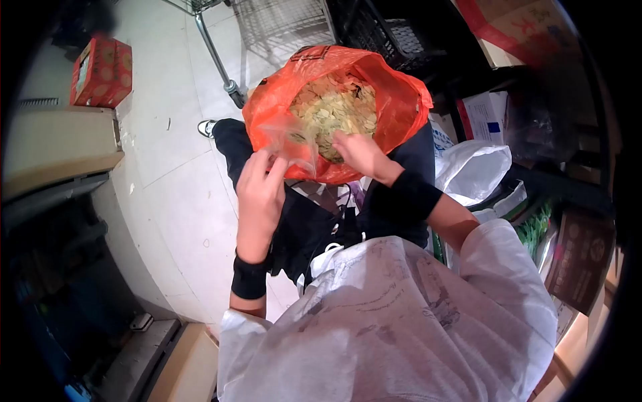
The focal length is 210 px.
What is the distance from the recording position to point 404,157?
476 mm

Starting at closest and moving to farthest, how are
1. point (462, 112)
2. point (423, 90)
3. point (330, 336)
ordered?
point (330, 336)
point (423, 90)
point (462, 112)

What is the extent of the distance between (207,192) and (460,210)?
1.146 m

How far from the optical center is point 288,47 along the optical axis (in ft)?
2.853

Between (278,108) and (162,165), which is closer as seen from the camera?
(278,108)

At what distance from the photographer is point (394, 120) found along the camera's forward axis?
1.668 ft

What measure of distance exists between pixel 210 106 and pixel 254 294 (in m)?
1.003

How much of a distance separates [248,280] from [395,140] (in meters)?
0.472

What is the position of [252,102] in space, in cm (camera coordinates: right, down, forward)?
(-18.8, -29.9, 54.9)

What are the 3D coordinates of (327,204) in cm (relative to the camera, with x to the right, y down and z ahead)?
(6.5, 1.4, 104.2)

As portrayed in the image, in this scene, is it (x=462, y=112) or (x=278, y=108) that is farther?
(x=462, y=112)

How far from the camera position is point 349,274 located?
395 mm

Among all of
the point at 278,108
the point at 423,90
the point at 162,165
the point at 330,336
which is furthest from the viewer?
the point at 162,165

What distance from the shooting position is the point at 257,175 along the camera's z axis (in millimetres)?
269

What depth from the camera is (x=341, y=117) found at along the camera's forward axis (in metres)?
0.586

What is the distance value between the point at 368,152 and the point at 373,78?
0.341 m

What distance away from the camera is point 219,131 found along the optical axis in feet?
2.610

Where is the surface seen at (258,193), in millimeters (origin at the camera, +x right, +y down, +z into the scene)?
(-74, -10, 264)

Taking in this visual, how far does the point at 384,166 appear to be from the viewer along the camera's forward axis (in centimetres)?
39.1

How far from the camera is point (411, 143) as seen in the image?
1.541 ft

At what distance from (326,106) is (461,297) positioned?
583mm

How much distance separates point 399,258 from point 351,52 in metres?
0.441
